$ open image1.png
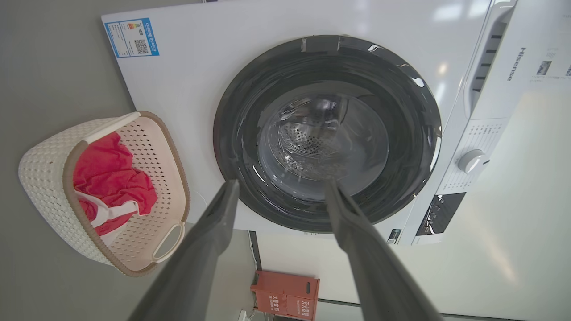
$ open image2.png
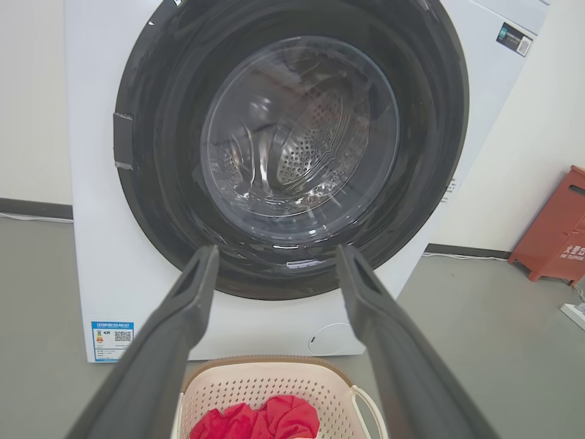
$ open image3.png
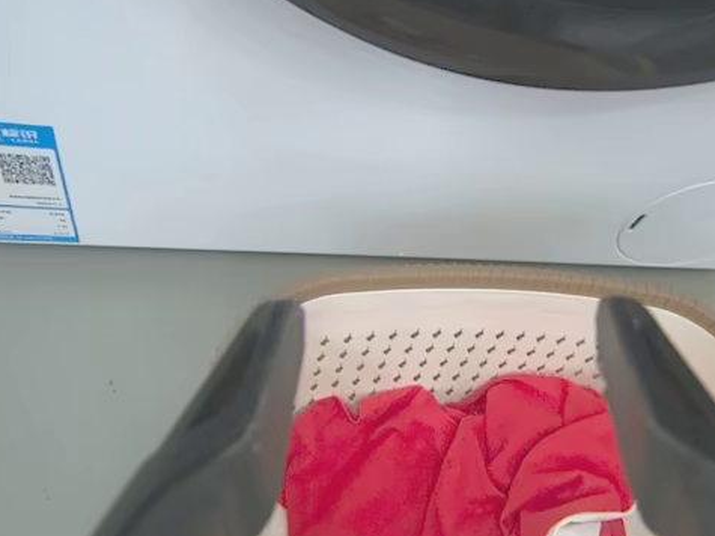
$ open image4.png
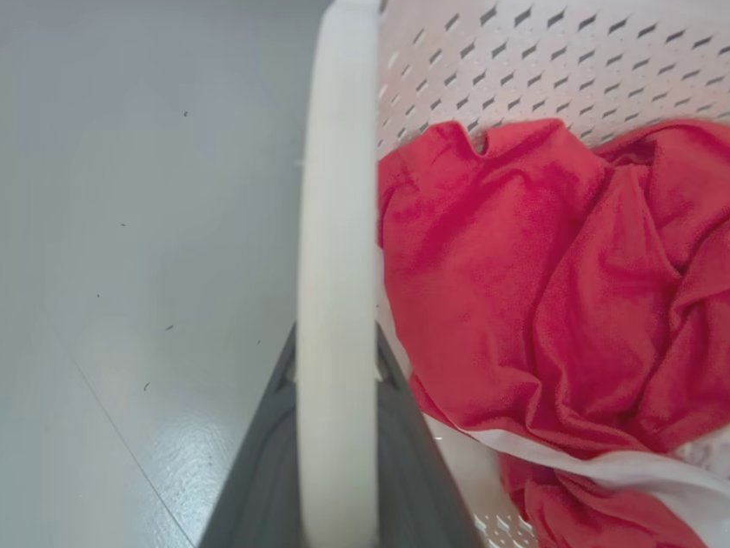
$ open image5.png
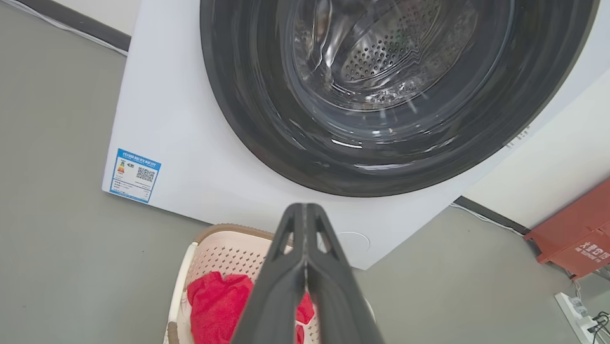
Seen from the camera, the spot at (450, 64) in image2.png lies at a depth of 16.8 inches.
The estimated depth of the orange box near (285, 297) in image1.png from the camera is 74.1 inches.
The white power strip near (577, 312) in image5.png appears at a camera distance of 52.7 inches.
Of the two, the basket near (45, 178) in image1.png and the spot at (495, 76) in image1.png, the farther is the spot at (495, 76) in image1.png.
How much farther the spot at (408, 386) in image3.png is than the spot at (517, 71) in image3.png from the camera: 5.3 inches.
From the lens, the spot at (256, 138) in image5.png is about 19.3 inches away.
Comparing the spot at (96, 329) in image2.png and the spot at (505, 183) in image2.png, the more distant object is the spot at (505, 183) in image2.png.
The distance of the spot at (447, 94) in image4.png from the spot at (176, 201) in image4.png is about 5.4 inches.
